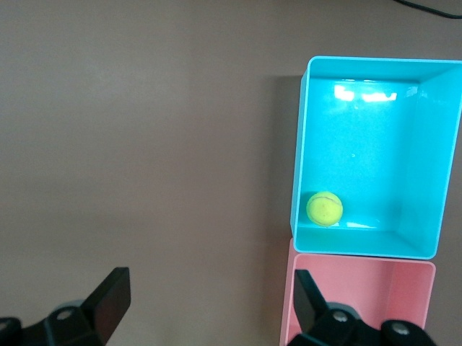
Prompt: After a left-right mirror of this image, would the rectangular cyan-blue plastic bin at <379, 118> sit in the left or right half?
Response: left

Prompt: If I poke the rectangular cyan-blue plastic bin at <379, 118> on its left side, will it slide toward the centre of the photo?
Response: no

